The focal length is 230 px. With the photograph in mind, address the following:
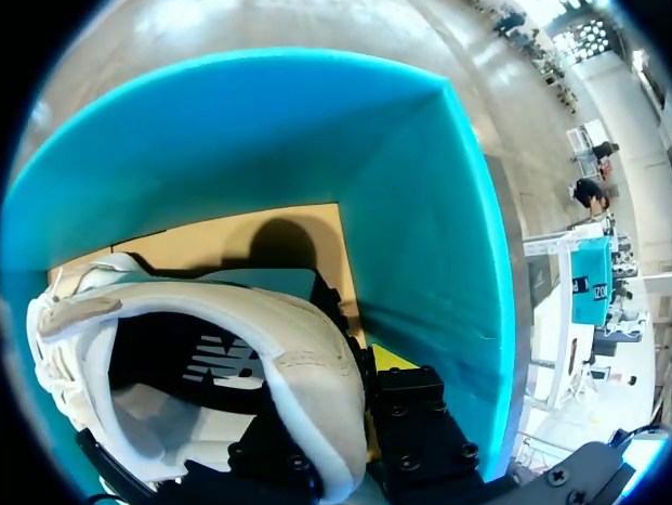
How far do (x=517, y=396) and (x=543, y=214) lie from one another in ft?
8.617

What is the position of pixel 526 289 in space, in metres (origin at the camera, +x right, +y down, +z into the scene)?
(0.319, 0.060, 0.281)

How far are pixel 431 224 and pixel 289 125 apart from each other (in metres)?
0.068

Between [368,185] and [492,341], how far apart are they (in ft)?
0.336

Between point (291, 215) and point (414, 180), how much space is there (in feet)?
0.360

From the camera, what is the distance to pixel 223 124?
6.4 centimetres

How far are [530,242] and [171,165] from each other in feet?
3.333

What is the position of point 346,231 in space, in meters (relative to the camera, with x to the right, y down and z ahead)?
(0.008, -0.016, 0.176)

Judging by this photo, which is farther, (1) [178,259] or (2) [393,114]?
(1) [178,259]

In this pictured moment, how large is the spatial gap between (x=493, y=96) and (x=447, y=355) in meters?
3.138

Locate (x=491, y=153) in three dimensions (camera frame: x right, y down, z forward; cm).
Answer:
(133.8, -89.6, 151.7)

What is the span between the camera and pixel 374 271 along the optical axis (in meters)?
0.143

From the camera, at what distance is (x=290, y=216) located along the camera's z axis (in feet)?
0.572

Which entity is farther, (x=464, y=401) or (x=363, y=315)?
(x=363, y=315)

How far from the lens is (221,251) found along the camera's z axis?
0.514ft

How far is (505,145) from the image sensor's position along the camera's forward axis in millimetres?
1637

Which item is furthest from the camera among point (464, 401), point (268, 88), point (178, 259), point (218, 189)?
point (178, 259)

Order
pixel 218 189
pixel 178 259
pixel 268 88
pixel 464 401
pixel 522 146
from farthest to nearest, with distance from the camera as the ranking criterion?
1. pixel 522 146
2. pixel 178 259
3. pixel 218 189
4. pixel 464 401
5. pixel 268 88

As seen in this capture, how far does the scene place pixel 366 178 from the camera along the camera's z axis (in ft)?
0.415

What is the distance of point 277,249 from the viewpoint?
0.169m

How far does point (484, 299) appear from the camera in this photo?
0.065 m

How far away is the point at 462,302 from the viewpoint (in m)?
0.076

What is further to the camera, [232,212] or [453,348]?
[232,212]
